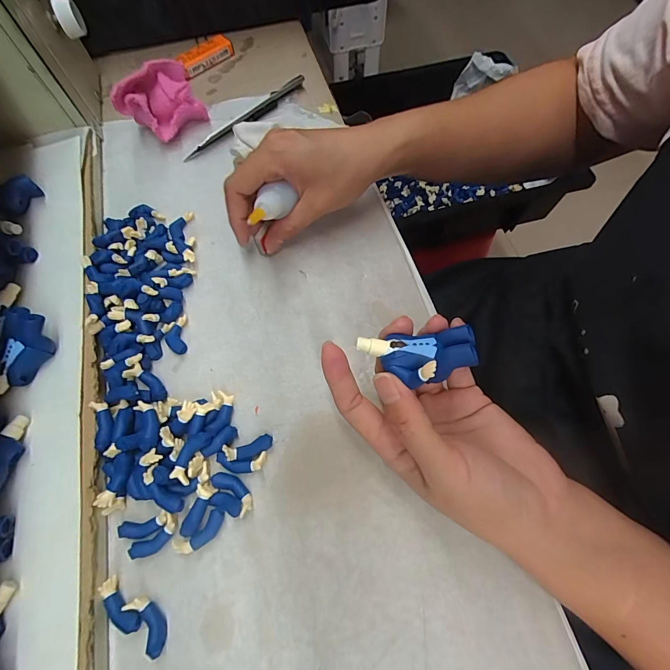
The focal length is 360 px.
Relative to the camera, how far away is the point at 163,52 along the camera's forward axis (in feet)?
1.292

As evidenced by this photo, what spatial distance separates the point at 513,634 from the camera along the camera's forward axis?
184mm

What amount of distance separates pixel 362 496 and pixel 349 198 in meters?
0.195

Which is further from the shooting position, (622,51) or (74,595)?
(622,51)

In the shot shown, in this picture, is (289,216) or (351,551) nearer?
(351,551)

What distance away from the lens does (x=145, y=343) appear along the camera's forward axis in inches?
9.57

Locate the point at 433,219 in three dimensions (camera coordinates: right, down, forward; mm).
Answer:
(130, -153, 483)

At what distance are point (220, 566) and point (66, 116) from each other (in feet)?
1.197

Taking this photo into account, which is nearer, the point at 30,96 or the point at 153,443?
the point at 153,443

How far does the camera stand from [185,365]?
247 mm

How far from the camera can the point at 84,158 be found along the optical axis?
0.293m

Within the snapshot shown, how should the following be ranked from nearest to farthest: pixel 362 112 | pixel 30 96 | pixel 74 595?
pixel 74 595, pixel 30 96, pixel 362 112

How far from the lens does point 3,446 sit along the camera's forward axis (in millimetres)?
201

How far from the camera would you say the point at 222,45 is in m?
0.369

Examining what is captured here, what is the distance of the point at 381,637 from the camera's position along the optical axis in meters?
0.185

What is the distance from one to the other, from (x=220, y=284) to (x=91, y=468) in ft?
0.466

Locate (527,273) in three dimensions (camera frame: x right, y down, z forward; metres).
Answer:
(0.179, -0.057, 0.339)

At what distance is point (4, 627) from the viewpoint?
17.7cm

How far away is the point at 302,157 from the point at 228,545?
235mm

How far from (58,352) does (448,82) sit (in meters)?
0.705

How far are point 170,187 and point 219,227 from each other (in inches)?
2.51

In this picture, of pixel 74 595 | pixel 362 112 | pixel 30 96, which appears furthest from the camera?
pixel 362 112

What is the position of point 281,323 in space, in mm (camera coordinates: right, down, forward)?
(-38, -8, 257)
